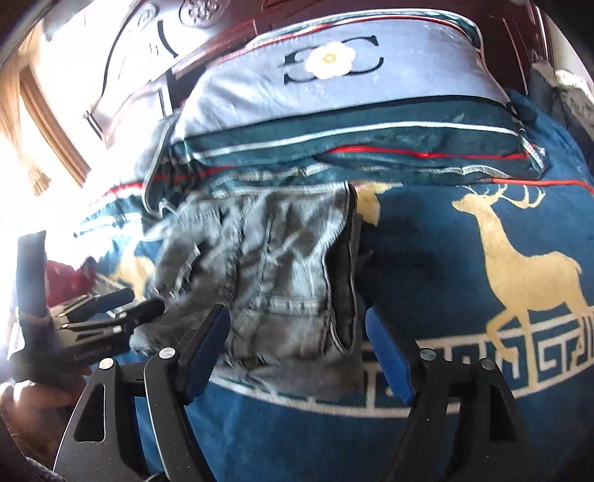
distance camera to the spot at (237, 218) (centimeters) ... 22
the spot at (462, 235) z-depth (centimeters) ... 17
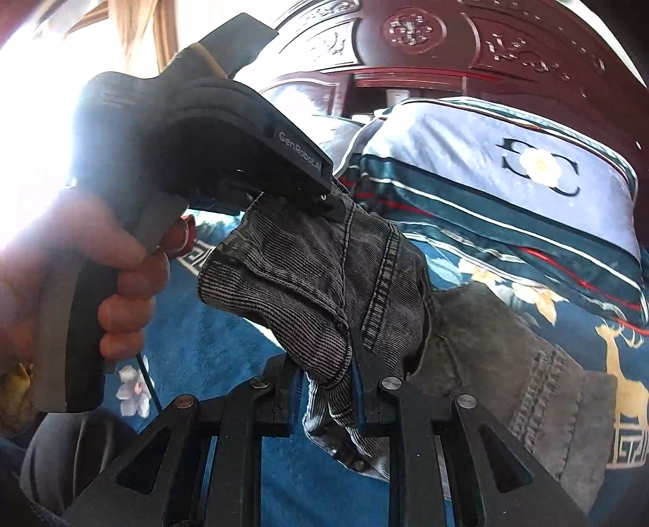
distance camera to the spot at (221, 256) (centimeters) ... 9
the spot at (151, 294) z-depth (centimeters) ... 8
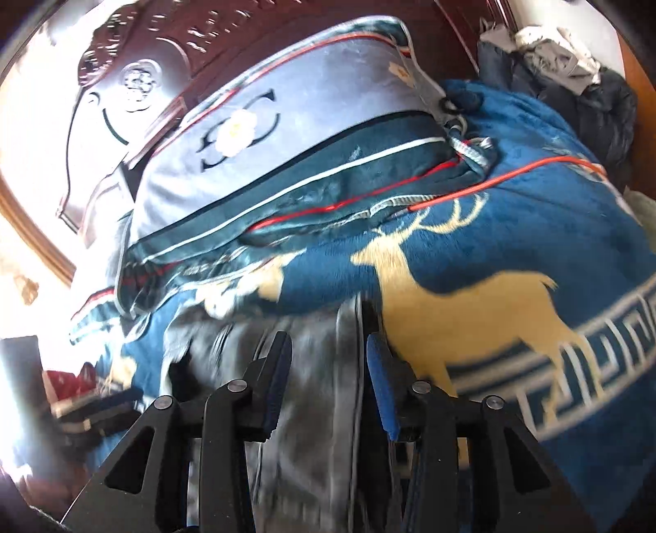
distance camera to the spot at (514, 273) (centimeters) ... 16
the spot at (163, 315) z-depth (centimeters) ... 37
